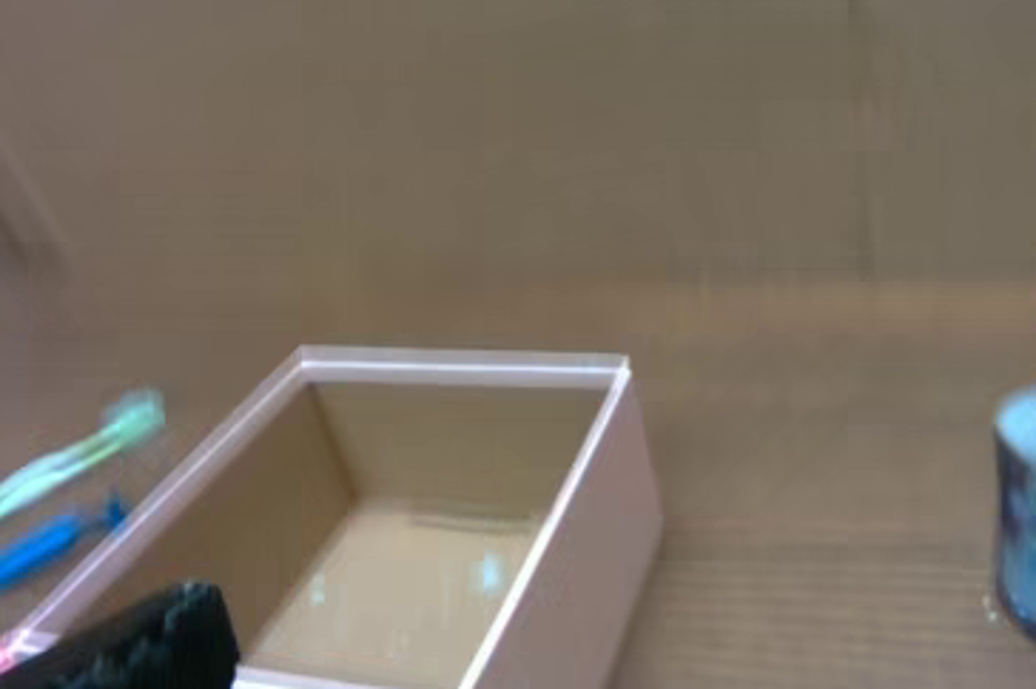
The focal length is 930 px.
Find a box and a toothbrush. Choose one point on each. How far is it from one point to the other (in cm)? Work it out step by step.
Box: at (411, 508), depth ~ 52.5 cm
Toothbrush: at (132, 417), depth ~ 64.3 cm
Gap in the image plane ~ 23.0 cm
Depth gap = 64.3 - 52.5 = 11.8 cm
Straight-line distance = sqrt(gap in the image plane**2 + depth gap**2) = sqrt(23.0**2 + 11.8**2) = 25.9 cm
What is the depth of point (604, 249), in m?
0.722
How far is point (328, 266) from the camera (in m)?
0.830
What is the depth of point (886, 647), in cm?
39.6
